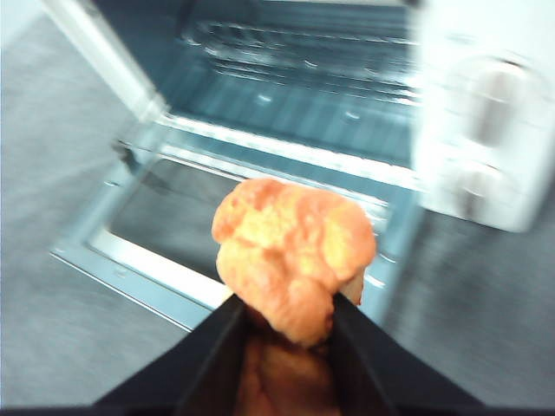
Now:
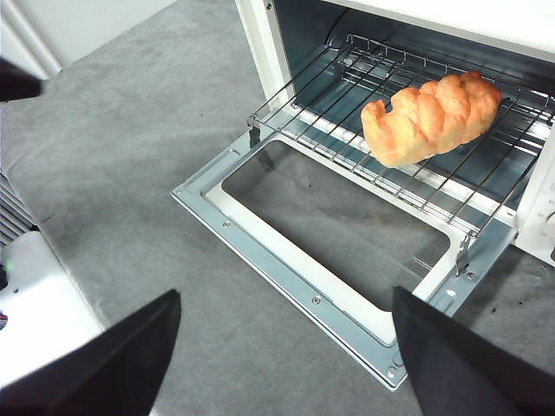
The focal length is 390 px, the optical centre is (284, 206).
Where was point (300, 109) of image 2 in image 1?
[177, 118]
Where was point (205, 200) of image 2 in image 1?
[91, 251]
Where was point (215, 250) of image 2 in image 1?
[122, 301]
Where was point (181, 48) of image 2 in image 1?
[42, 80]
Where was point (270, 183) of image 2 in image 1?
[170, 207]
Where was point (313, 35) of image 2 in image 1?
[165, 34]
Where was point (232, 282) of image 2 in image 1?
[148, 333]
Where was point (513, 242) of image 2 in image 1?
[425, 205]
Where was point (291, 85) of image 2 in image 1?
[158, 93]
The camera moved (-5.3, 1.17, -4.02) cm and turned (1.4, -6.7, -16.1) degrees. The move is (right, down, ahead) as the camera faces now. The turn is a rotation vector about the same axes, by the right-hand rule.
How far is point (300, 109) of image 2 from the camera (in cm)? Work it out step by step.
In image 1: (177, 118)
Lens distortion: small
Corrected for the turn = (177, 118) rotated by (-1.4, 6.7, 16.1) degrees = (251, 110)
Parallax in x = 251 - 300 = -49 px
Pixels from centre = 251 - 284 = -33 px
Depth = (focal length * move right - pixels from centre * move ahead) / parallax = (390 * (-5.3) - (-33) * (-4.02)) / (-49) = (-2067 - 132.66) / (-49) = -2199.66 / (-49) = 44.9 cm
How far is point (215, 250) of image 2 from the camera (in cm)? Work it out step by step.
In image 1: (122, 301)
Lens distortion: small
Corrected for the turn = (122, 301) rotated by (-1.4, 6.7, 16.1) degrees = (152, 266)
Parallax in x = 152 - 215 = -63 px
Pixels from centre = 152 - 284 = -132 px
Depth = (focal length * move right - pixels from centre * move ahead) / parallax = (390 * (-5.3) - (-132) * (-4.02)) / (-63) = (-2067 - 530.64) / (-63) = -2597.64 / (-63) = 41.2 cm
